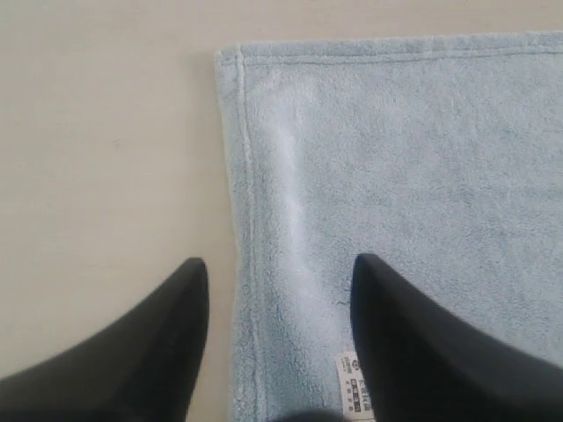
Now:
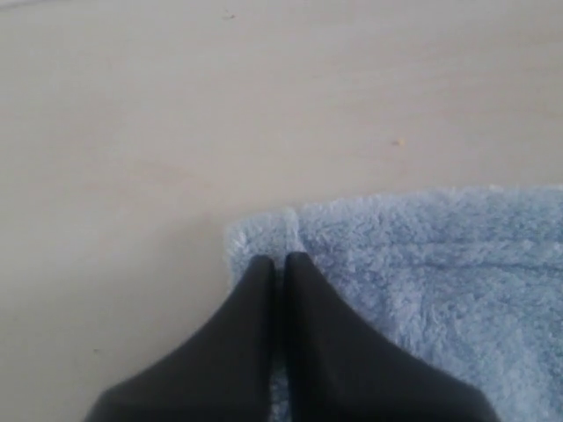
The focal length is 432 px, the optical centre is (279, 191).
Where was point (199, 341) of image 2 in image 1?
on the gripper
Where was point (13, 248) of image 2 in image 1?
[114, 65]
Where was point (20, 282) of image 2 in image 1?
[118, 75]
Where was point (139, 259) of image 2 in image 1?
[163, 70]
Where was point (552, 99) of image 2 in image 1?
[317, 29]
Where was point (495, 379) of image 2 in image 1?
[280, 103]
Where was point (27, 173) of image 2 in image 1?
[117, 42]
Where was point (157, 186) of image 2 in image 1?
[170, 48]
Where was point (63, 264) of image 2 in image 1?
[134, 70]
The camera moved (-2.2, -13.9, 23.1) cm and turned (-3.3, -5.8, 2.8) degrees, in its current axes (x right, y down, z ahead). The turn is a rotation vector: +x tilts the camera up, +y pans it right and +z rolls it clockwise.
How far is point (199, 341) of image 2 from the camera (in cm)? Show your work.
Same point in image 1: it moves with the camera, so can't triangulate
Estimated depth ≈ 7.4 cm
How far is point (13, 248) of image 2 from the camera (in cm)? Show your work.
Same point in image 1: (114, 65)
Lens distortion: small
Corrected for the turn = (114, 65) rotated by (3.3, 5.8, -2.8) degrees = (154, 49)
Disparity in y = 49 − 248 = -199 px
Pixels from centre = 49 − 191 = -142 px
Depth = (focal length × move down − pixels from centre × move ahead) ÷ disparity = (432 × (-13.9) − (-142) × 23.1) ÷ (-199) = (-6004.8 − (-3280.2)) ÷ (-199) = -2724.6 ÷ (-199) = 13.7 cm
